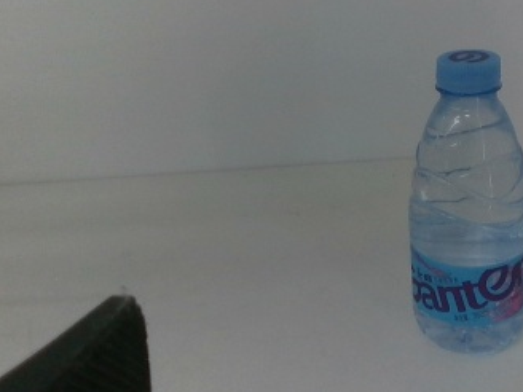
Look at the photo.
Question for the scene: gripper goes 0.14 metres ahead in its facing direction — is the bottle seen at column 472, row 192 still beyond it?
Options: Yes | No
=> Yes
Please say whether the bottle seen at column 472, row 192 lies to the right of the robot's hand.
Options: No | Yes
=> Yes
